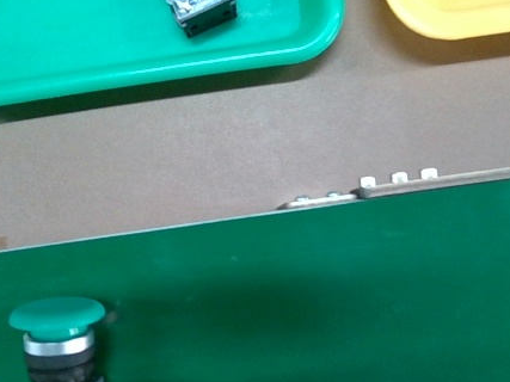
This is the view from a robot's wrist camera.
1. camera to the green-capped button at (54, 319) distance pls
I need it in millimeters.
roughly 202 mm
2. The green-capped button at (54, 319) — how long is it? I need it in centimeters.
roughly 4.1 cm
